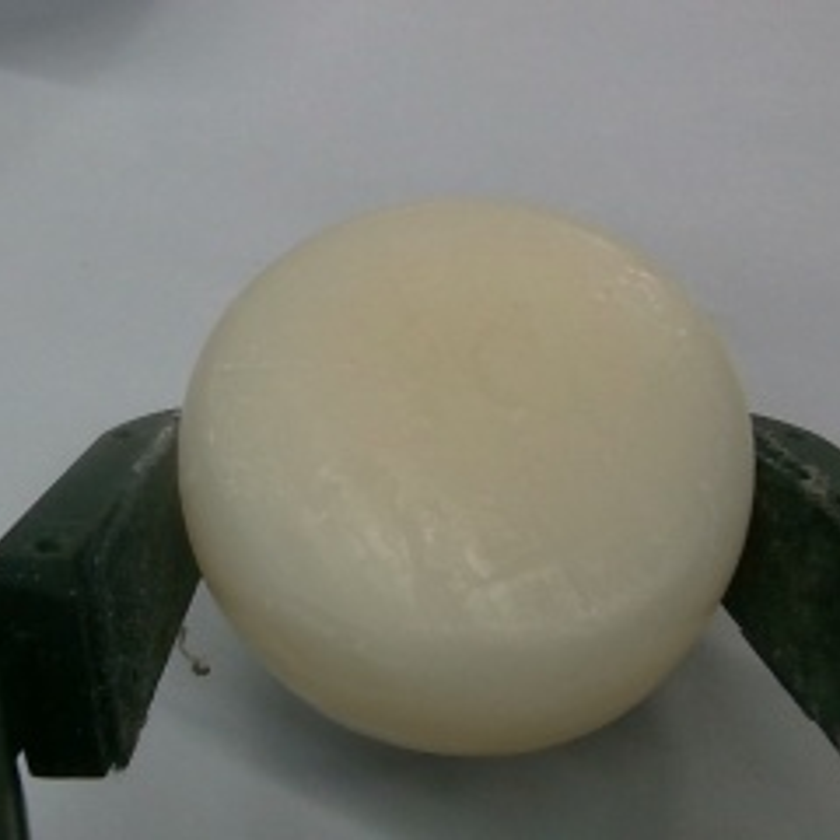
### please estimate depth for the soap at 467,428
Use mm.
The camera is 76 millimetres from the soap at 467,428.

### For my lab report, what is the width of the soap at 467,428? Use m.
My estimate is 0.058 metres.

